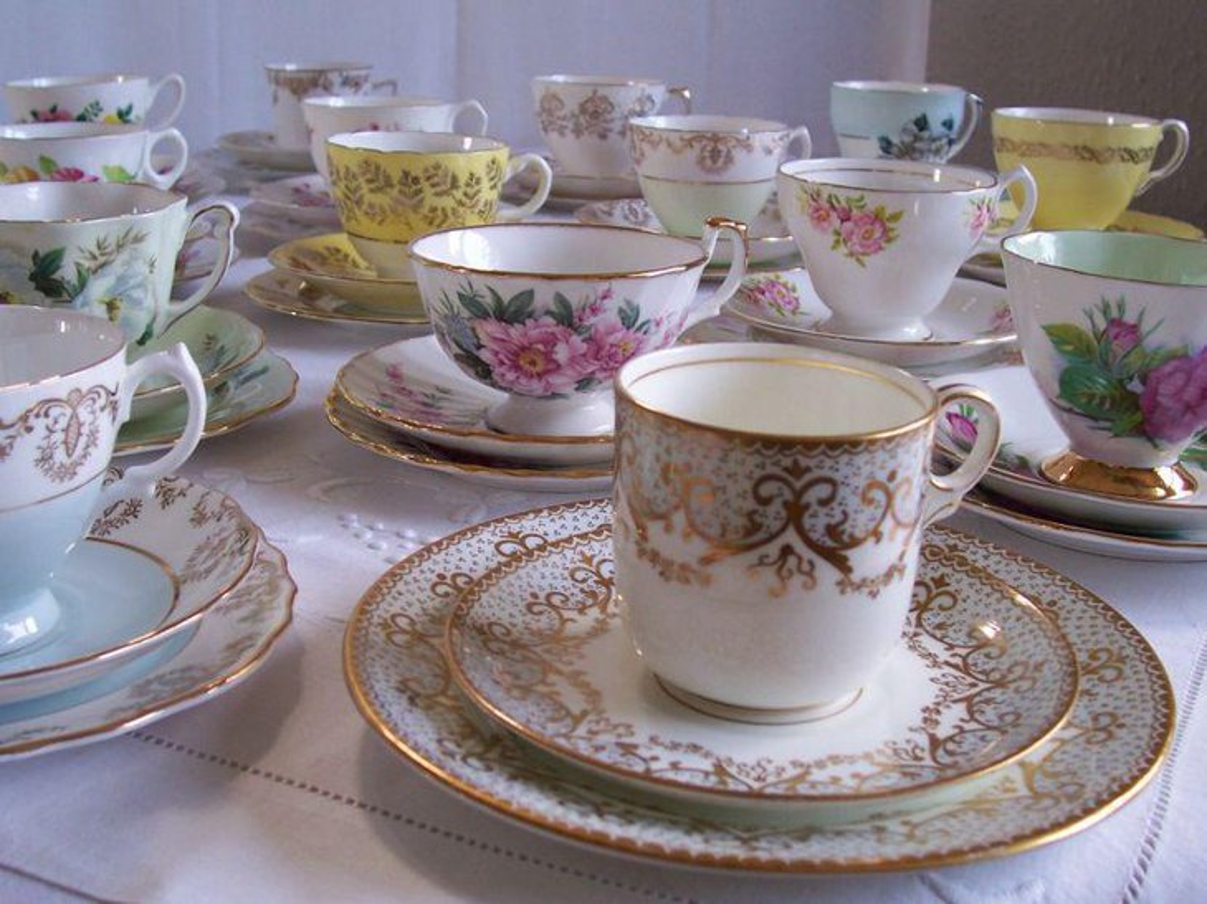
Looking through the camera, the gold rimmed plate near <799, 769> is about 45.2 cm away.
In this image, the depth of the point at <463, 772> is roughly 43.9 cm.
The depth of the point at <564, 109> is 105.0 cm.
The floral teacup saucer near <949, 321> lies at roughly 79.5 cm from the camera.
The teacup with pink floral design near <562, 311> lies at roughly 61.5 cm from the camera.
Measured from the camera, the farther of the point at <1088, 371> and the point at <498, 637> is the point at <1088, 371>.
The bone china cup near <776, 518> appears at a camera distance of 45.6 cm.
